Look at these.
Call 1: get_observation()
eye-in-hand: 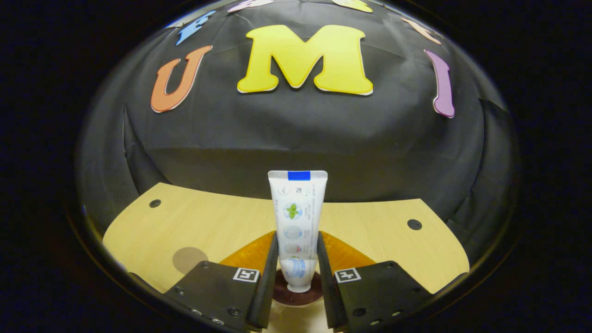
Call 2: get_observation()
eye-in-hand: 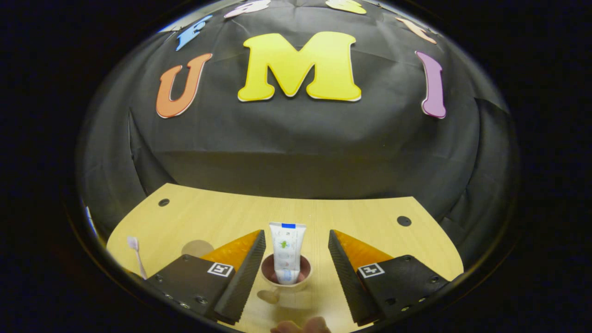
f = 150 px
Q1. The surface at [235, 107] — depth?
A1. approx. 40.5 cm

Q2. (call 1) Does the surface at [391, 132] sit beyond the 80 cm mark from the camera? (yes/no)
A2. no

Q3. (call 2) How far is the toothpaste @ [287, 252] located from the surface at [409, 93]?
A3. approx. 56.6 cm

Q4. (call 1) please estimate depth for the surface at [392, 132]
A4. approx. 34.5 cm

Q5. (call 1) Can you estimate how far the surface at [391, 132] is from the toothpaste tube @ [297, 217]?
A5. approx. 38.2 cm

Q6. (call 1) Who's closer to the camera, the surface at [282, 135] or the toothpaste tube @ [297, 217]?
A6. the toothpaste tube @ [297, 217]

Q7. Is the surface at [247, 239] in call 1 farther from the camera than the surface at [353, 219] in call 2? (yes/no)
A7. no

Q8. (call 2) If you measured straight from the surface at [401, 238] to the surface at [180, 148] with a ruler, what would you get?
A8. approx. 84.3 cm

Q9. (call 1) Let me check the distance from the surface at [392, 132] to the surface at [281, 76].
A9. approx. 35.1 cm

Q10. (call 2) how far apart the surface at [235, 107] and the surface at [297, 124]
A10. approx. 20.9 cm

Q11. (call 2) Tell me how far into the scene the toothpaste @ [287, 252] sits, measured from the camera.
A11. approx. 19.2 cm

